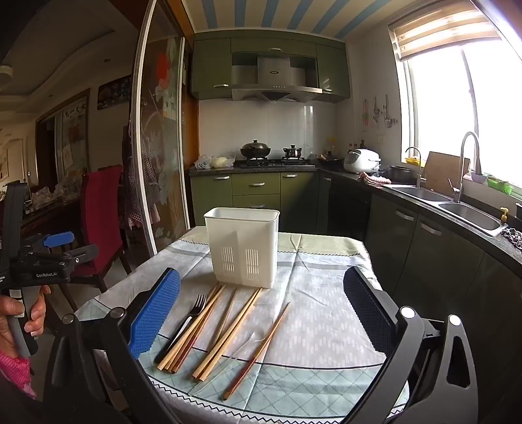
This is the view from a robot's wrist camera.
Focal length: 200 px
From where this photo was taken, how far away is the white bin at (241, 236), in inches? 14.9 inches
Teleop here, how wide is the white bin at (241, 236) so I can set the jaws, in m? 0.140 meters
